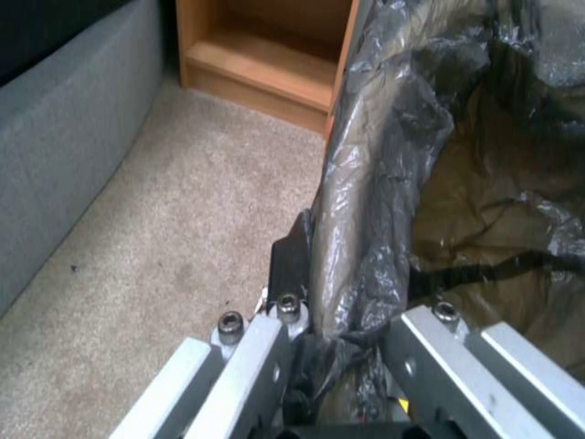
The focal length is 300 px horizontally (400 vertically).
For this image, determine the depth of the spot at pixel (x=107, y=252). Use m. 0.475 m.
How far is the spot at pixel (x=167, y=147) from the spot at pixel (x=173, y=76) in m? 0.216 m.
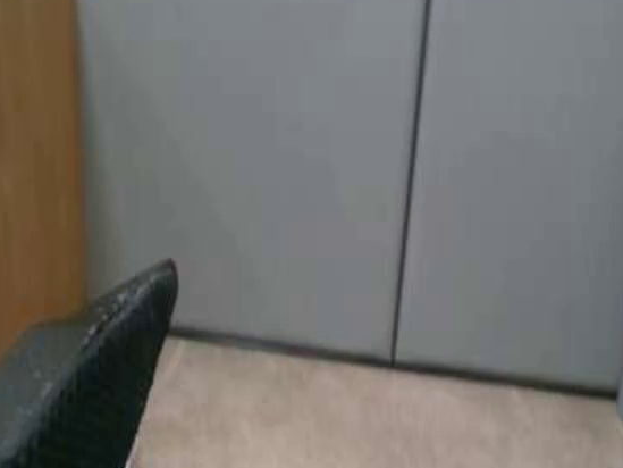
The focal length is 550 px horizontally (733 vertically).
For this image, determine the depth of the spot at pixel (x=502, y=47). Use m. 0.812 m.
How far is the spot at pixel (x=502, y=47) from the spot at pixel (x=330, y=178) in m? 0.306 m.
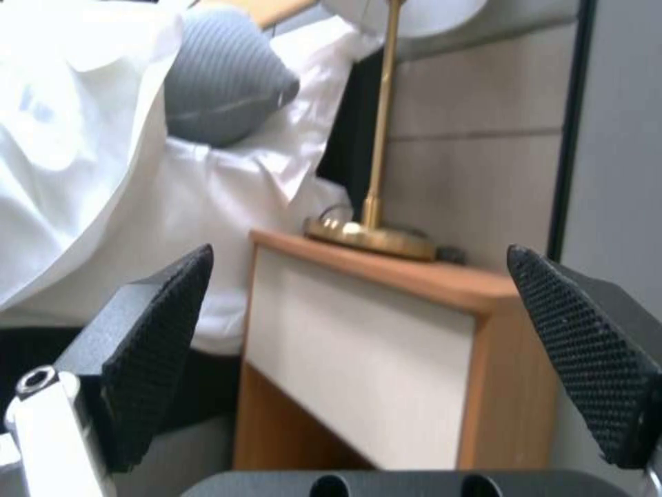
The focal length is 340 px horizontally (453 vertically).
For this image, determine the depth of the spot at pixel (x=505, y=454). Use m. 0.351 m.
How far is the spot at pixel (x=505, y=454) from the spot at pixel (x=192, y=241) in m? 0.444 m.
